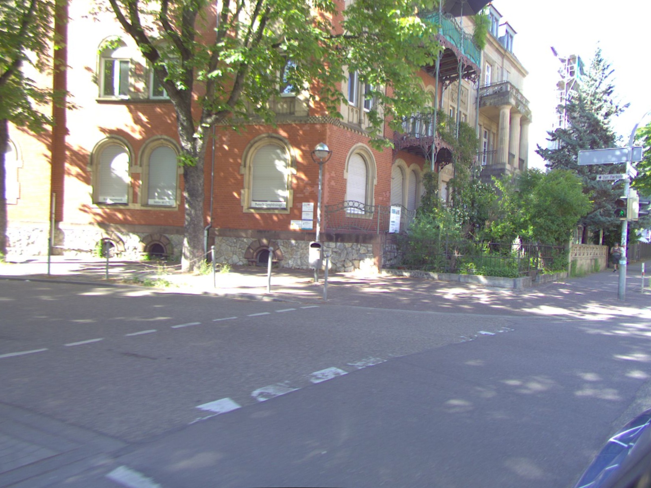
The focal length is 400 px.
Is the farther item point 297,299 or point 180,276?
point 180,276

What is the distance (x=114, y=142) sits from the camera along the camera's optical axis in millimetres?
15586

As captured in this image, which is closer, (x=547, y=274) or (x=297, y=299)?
(x=297, y=299)

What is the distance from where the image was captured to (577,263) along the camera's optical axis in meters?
17.9

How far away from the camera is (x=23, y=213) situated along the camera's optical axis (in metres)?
15.1

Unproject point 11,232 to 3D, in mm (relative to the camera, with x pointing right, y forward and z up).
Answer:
(-12257, 14987, 429)

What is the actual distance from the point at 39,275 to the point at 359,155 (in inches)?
452

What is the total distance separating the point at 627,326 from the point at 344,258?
7936 mm

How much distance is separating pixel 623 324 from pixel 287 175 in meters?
10.5

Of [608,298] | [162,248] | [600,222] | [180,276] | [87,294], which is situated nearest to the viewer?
[87,294]

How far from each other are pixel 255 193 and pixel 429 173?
23.2 feet

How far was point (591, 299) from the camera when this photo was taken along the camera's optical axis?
11130mm

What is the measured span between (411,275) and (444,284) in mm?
1554

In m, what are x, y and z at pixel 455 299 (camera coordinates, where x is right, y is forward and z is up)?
(3.04, 9.78, -1.26)

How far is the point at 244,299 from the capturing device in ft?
28.3

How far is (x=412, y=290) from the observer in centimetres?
1075

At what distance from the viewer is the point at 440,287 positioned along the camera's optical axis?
11.4 metres

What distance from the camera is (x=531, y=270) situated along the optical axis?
1334 centimetres

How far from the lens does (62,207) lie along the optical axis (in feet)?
50.5

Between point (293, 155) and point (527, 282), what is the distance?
28.3 ft

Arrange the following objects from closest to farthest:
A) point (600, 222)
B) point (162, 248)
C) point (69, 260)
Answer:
point (69, 260)
point (162, 248)
point (600, 222)

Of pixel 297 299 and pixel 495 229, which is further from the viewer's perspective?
pixel 495 229

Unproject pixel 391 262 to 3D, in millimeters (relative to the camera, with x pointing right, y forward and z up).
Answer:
(2223, 13960, -600)
